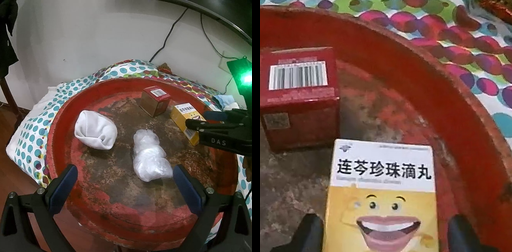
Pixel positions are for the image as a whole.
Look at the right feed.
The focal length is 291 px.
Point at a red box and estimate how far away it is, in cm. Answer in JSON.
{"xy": [300, 100], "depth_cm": 14.2}
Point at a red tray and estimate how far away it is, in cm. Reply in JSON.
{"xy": [488, 147], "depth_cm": 15.2}
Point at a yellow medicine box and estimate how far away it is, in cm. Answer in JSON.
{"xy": [383, 230], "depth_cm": 12.2}
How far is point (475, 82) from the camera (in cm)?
23.6
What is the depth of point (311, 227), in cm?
10.6
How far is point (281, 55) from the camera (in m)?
0.158
